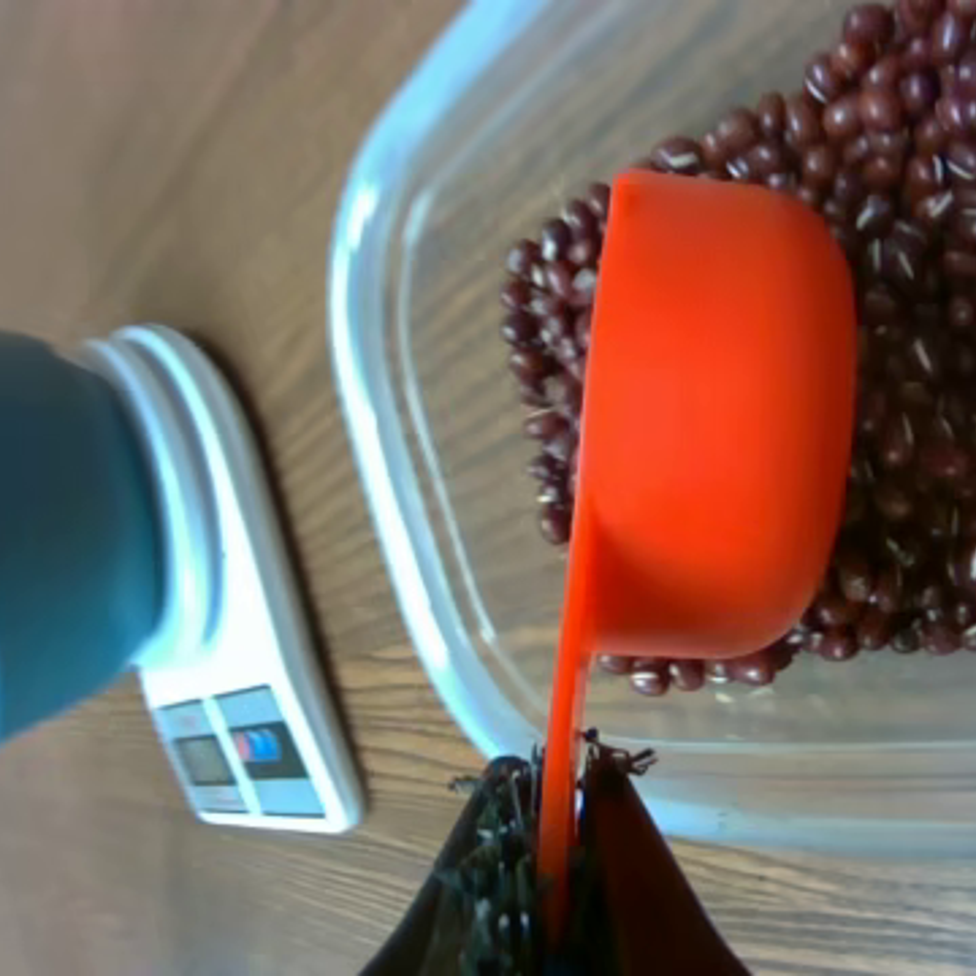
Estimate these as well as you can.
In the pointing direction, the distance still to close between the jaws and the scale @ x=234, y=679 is 21cm.
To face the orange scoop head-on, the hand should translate 2cm to the right and 4cm up.
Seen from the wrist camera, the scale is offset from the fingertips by 14cm to the left.
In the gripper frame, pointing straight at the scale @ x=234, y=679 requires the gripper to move down.
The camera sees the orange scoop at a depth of 10cm.
